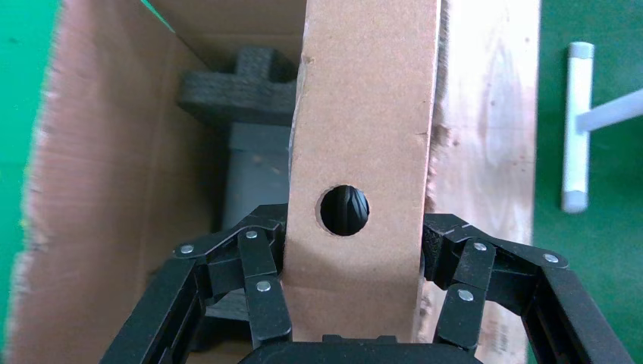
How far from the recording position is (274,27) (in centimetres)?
36.2

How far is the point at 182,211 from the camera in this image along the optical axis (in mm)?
443

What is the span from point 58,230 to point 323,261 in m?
0.271

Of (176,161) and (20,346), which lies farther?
(176,161)

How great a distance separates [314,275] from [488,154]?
1.345 feet

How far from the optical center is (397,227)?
0.122 meters

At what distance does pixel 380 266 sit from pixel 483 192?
387mm

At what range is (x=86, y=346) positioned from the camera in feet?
1.050

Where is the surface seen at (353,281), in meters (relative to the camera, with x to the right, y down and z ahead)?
(0.011, 0.036, 0.123)

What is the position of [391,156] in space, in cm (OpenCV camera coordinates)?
(2.5, -1.1, 12.2)

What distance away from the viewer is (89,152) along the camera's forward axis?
0.296 metres

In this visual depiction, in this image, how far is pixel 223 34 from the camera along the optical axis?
381 millimetres

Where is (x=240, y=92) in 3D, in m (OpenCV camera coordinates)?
(-0.096, -0.109, 0.383)

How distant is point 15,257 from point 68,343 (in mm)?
275

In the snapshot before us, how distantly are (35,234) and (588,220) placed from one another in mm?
714

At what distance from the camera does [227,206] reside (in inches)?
18.52

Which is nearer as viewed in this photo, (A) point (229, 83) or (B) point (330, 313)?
(B) point (330, 313)

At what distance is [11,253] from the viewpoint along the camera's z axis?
47.0 cm

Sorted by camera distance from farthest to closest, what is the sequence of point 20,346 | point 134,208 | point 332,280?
point 134,208 > point 20,346 > point 332,280

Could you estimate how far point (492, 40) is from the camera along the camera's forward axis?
0.456 meters

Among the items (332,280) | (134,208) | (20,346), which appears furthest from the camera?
(134,208)

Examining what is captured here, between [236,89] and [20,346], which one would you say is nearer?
[20,346]

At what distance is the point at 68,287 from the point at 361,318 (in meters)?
0.298
